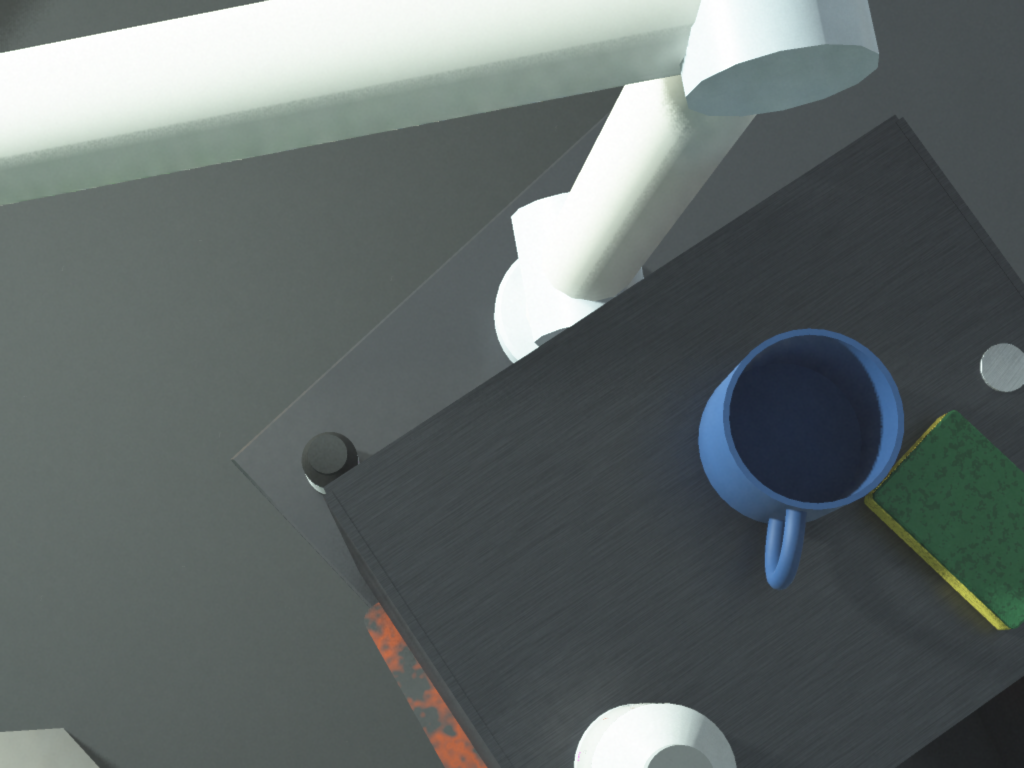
From where this photo was taken, how far away is the sponge located at column 961, row 515?
[A] 8.1 inches [B] 3.9 inches [C] 36.0 inches [D] 17.1 inches

[C] 36.0 inches

The mug located at column 800, row 436 closer than 20 inches to the lens?
[A] No [B] Yes

[A] No

Does the camera see the coin located at column 1003, row 367 at a greater distance than the bottle located at column 328, row 459?
[A] Yes [B] No

[B] No

Camera distance of the spot at column 69, row 53?
[A] 32.1 inches [B] 17.7 inches [C] 5.4 inches [D] 9.8 inches

[A] 32.1 inches

Give me the direct distance from the mug located at column 800, row 436 to the coin located at column 1003, row 367.
[A] 4.6 inches [B] 2.2 inches [C] 1.1 inches [D] 0.5 inches

[A] 4.6 inches

Quick one: depth of the spot at column 504, row 347?
[A] 58.5 inches [B] 112.4 inches

[A] 58.5 inches

Please determine how far apart the sponge located at column 961, row 515 and the spot at column 1009, row 737 are.
[A] 22.3 inches [B] 14.0 inches

[A] 22.3 inches

Identify the one closer to the camera: the spot at column 829, row 719 or the spot at column 517, row 323.
[A] the spot at column 829, row 719 [B] the spot at column 517, row 323

[A] the spot at column 829, row 719

